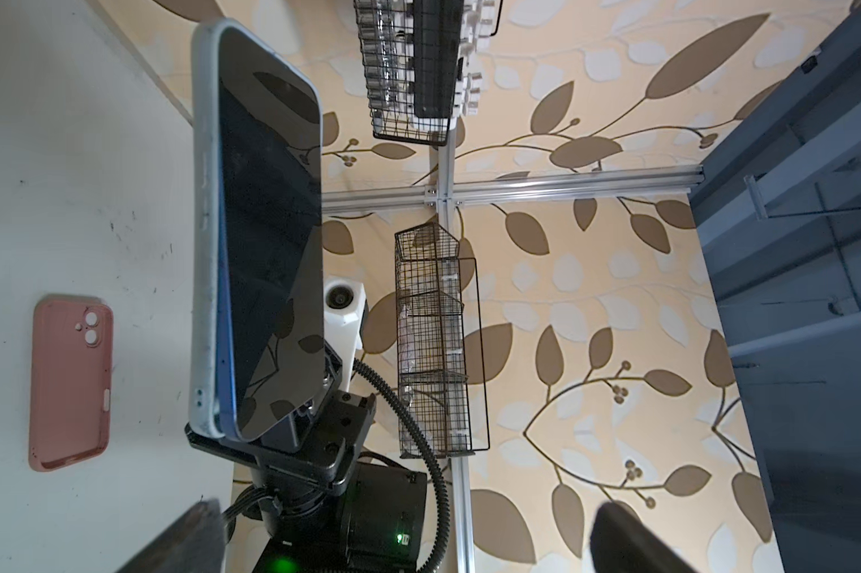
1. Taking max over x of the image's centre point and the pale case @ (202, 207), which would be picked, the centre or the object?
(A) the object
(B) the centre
(B) the centre
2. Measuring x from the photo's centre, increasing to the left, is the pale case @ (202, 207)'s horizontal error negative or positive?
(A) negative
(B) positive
(B) positive
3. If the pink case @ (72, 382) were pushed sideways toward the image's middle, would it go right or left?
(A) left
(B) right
(B) right
